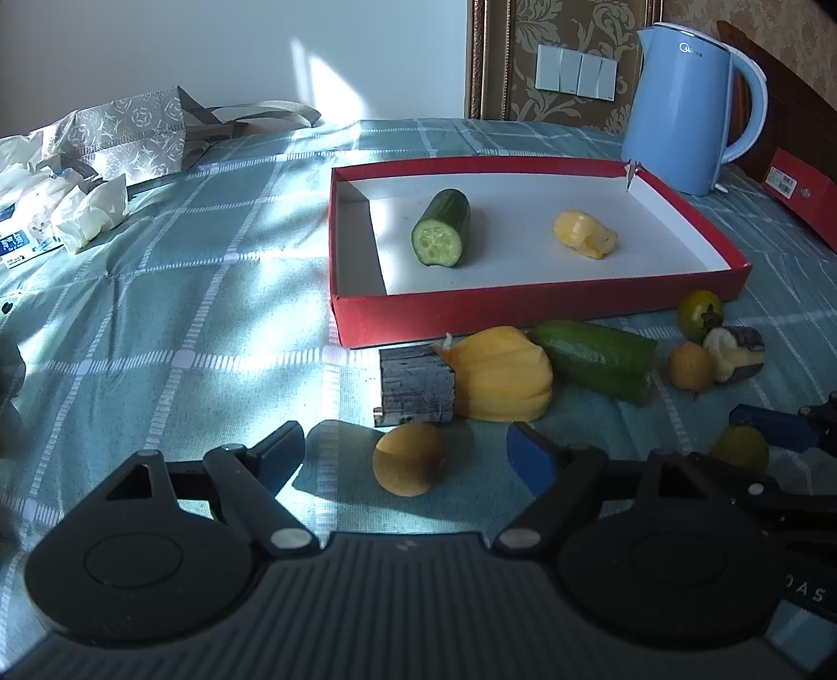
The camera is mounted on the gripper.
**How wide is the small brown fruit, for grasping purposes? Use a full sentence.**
The physical width of the small brown fruit comes out to 2.7 cm.

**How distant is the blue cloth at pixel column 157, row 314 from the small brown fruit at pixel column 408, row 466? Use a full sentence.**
The estimated distance from the blue cloth to the small brown fruit is 20.0 cm.

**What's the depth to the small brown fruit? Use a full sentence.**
The small brown fruit sits 14.2 cm from the camera.

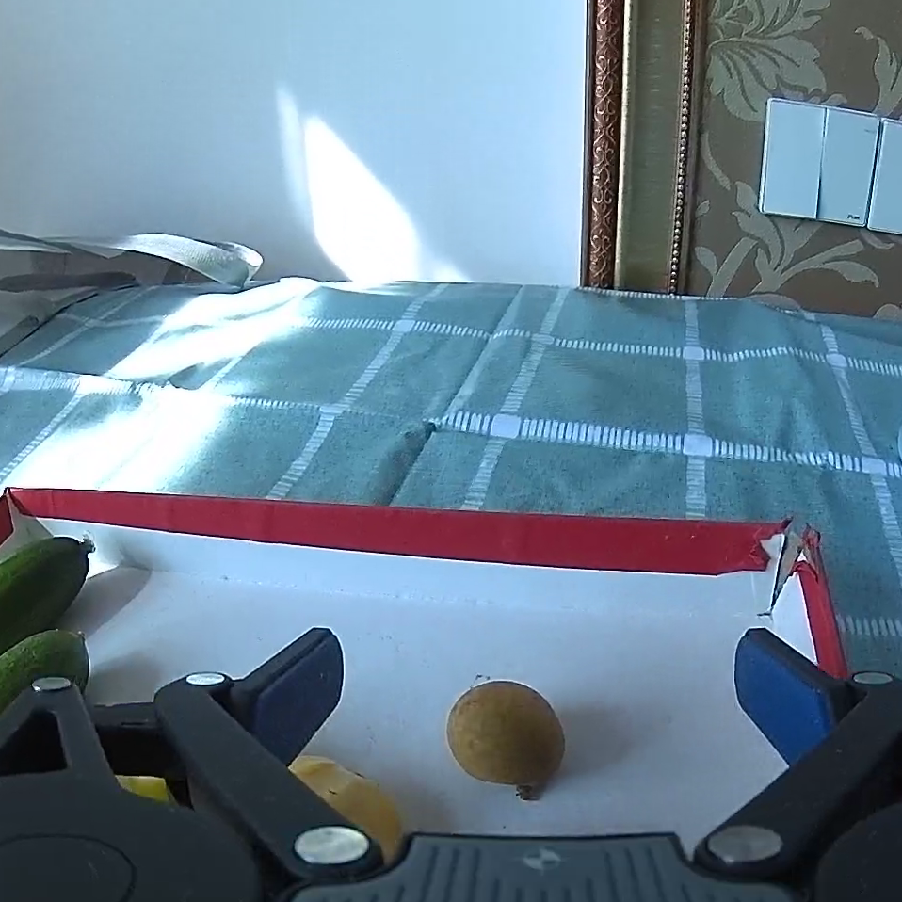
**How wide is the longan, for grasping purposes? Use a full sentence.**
The physical width of the longan comes out to 3.2 cm.

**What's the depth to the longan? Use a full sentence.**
The longan sits 17.1 cm from the camera.

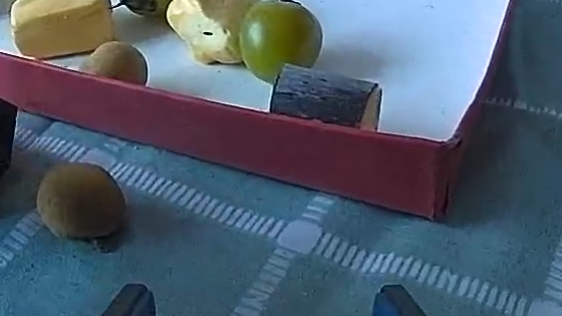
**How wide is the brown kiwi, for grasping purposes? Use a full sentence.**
The physical width of the brown kiwi comes out to 3.2 cm.

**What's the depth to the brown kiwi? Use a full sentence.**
The brown kiwi sits 25.1 cm from the camera.

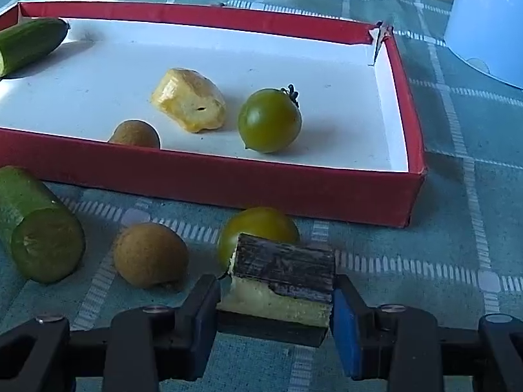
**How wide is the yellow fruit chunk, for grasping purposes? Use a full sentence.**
The physical width of the yellow fruit chunk comes out to 3.3 cm.

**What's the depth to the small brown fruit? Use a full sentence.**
The small brown fruit sits 24.2 cm from the camera.

